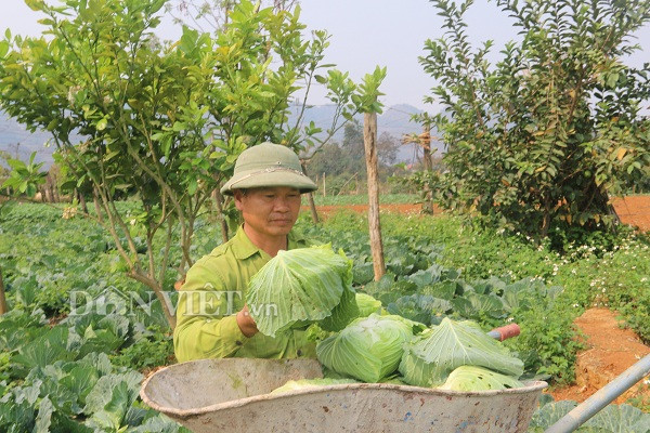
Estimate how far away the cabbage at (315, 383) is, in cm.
167.0
